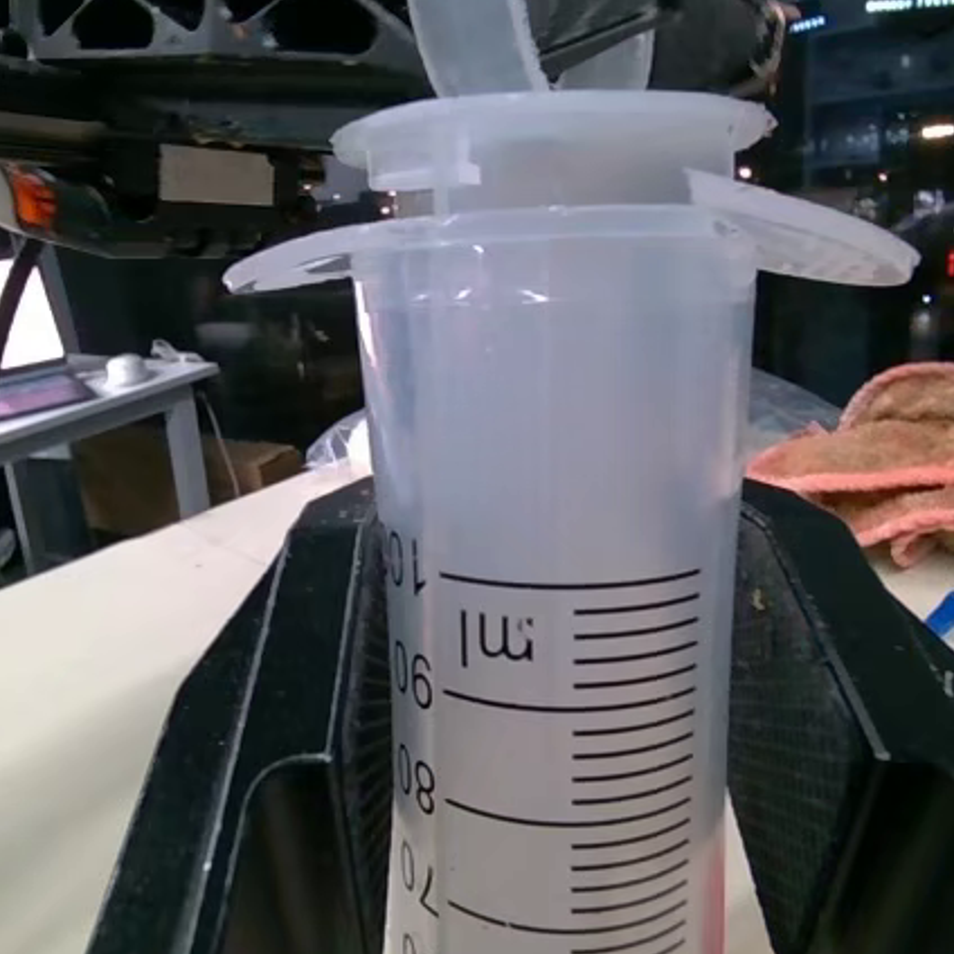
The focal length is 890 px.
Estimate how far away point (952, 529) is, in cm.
48.5
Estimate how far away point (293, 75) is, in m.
0.09
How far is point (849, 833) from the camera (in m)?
0.06
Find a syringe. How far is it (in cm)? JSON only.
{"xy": [543, 588], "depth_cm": 6.9}
